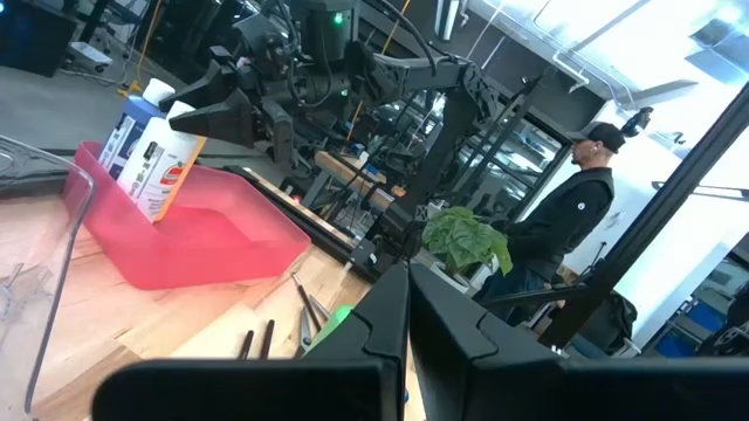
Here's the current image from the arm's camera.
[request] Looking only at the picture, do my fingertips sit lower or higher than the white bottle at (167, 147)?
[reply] lower
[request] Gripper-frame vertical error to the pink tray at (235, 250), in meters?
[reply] 0.133 down
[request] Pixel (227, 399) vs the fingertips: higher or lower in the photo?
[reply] lower
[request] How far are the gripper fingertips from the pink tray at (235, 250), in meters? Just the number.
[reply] 0.368
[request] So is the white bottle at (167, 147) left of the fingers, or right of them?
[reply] left
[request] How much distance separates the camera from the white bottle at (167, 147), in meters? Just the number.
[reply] 0.373
